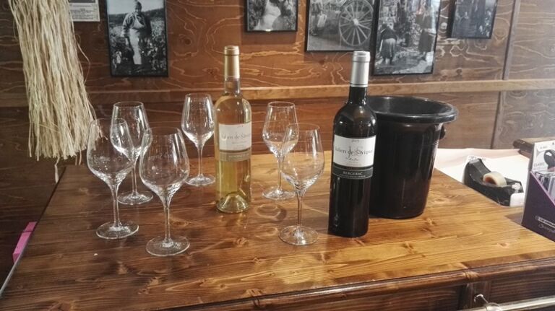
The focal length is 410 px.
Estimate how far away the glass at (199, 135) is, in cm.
95.2
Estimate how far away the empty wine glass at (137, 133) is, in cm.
84.5
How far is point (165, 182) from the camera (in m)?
0.619
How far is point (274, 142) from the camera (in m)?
0.848
